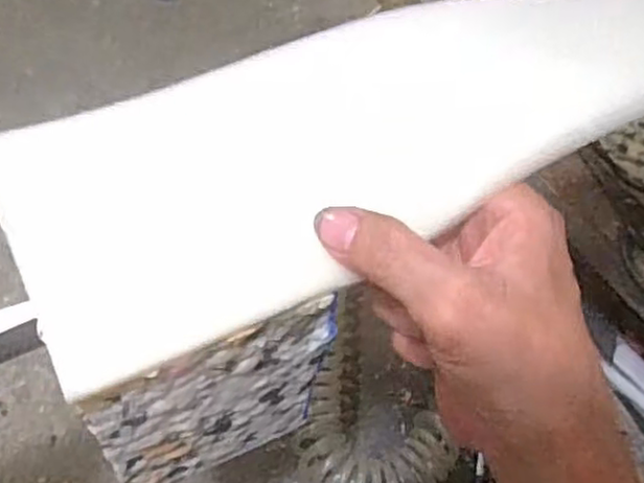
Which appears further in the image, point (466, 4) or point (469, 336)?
point (466, 4)

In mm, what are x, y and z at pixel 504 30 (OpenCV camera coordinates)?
(79, -90, 316)

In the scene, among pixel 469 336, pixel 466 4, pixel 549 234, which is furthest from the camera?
pixel 466 4

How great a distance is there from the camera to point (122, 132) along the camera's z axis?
0.28 m

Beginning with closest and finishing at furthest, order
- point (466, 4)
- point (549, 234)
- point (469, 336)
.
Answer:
point (469, 336)
point (549, 234)
point (466, 4)

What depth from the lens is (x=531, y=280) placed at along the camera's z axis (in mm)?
243

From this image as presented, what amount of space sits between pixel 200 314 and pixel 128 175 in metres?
0.06

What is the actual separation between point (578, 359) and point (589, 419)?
0.02 meters

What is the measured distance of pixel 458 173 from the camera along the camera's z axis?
27.4 cm

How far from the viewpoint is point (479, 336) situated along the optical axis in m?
0.23

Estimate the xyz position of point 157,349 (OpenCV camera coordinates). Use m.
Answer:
(-0.056, 0.037, 0.246)

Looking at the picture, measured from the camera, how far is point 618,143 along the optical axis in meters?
0.77

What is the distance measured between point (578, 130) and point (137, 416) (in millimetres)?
197

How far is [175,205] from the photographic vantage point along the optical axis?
27.4 centimetres

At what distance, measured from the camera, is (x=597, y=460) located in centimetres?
23.3

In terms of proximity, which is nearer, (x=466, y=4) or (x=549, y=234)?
(x=549, y=234)

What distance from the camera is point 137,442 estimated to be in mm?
300

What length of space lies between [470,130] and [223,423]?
17.5 cm

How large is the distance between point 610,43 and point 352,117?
109 mm

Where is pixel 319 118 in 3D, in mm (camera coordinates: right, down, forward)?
(-1, -49, 294)

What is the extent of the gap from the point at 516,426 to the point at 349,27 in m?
0.18

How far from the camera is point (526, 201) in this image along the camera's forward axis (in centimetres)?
26.2

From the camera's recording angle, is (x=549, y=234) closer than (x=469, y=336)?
No
